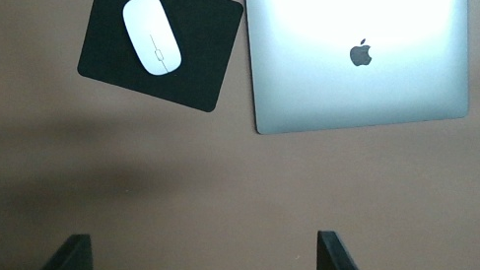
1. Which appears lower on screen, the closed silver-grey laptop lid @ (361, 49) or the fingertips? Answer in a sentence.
The fingertips are lower in the image.
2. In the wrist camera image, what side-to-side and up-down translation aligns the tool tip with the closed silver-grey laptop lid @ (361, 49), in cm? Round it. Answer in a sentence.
That's 19 centimeters to the right and 10 centimeters up.
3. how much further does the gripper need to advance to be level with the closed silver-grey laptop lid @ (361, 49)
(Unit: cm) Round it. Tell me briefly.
38 centimeters along the approach axis.
